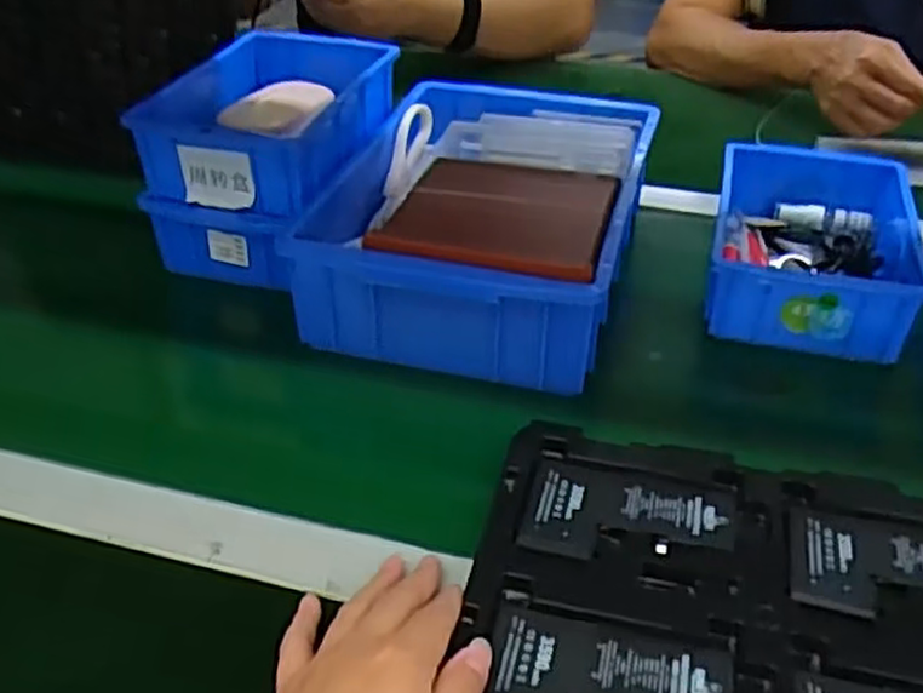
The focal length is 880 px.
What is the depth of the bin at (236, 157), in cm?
68.2
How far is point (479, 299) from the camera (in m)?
0.61
